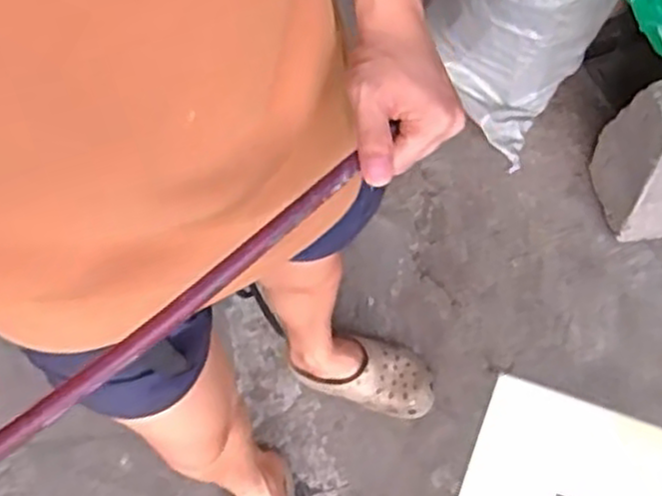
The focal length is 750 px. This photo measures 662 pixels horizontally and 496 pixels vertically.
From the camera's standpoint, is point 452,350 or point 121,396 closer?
point 121,396

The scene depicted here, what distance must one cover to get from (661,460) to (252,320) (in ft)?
3.688

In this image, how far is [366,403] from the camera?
1285mm

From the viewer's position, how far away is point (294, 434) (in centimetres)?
131.2

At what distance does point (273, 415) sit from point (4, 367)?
487 mm

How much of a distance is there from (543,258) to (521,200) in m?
0.134

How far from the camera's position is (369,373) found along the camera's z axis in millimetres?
1281

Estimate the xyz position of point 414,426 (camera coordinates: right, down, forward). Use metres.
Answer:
(0.143, 0.289, 1.273)

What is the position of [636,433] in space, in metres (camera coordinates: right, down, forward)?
(0.137, 0.084, 0.329)

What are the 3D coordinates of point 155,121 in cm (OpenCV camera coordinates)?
(-8.3, -6.3, 38.7)

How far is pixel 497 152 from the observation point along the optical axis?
149.3 cm

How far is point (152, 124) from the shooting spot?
38.7 centimetres

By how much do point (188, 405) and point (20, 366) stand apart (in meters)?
0.786

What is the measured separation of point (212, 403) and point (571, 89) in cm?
106.1

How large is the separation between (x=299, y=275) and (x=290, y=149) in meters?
0.348

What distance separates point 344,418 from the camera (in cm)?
130.3

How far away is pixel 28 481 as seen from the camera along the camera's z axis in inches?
52.26

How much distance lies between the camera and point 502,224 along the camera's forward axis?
56.91 inches

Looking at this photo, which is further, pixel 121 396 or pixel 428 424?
pixel 428 424

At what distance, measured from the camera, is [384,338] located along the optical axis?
4.446 ft
